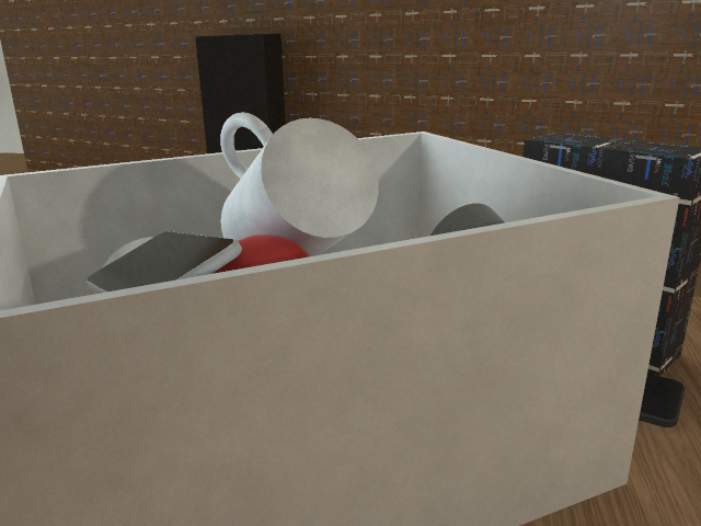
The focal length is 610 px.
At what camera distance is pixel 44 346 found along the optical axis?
249 mm

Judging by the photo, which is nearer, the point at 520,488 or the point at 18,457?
the point at 18,457

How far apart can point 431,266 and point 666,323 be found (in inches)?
14.30

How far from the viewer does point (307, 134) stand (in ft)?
1.336

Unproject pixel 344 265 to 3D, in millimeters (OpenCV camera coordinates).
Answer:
(-3, 1, 298)

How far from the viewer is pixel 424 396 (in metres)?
0.349

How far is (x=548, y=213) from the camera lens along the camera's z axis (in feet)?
1.576

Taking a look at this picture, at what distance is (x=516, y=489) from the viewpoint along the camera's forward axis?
41.1 centimetres

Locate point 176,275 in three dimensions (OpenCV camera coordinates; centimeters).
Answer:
(-9.8, 0.7, 33.8)

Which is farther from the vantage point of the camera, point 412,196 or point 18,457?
point 412,196

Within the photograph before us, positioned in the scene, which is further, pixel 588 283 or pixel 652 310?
pixel 652 310

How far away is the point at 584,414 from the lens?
1.363ft

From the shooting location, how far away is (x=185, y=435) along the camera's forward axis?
0.955ft

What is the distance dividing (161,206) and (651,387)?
47.5 cm

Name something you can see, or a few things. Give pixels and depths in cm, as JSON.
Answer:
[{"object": "mug", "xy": [299, 183], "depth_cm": 39.6}, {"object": "phone", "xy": [165, 261], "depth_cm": 38.0}]

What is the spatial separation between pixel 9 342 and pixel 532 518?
0.356m

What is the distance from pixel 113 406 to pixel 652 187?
0.488m

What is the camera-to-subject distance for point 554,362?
38.6 cm
